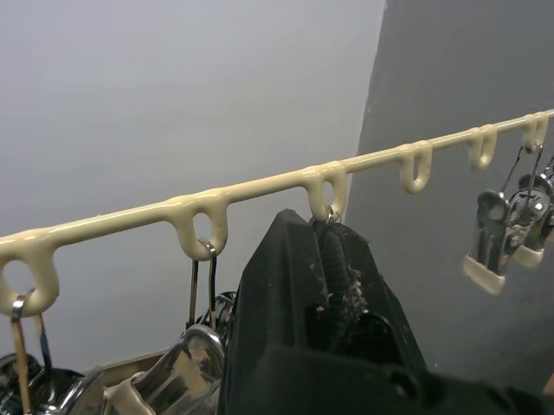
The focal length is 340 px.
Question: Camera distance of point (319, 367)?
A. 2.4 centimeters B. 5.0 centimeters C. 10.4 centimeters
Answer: B.

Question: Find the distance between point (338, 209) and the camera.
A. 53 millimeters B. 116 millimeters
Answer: B.

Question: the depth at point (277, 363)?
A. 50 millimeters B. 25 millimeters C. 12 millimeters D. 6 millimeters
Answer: A.

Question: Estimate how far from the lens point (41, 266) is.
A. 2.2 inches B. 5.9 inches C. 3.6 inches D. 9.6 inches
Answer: C.

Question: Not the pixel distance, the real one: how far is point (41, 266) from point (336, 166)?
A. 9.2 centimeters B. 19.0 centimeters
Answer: A.

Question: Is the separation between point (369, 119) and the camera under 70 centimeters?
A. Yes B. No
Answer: B.

